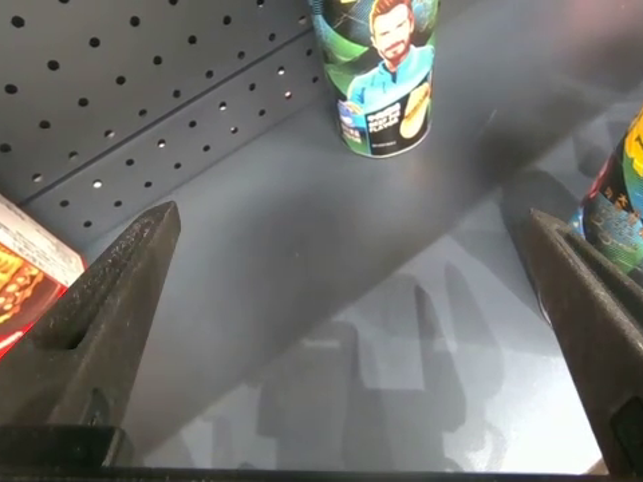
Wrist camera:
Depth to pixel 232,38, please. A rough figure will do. about 27 cm
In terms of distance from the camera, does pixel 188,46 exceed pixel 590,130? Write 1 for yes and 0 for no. 0
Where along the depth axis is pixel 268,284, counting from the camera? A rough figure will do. about 28 cm
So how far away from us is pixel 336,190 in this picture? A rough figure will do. about 31 cm
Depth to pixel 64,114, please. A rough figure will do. about 25 cm
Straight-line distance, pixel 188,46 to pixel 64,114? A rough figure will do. about 8 cm
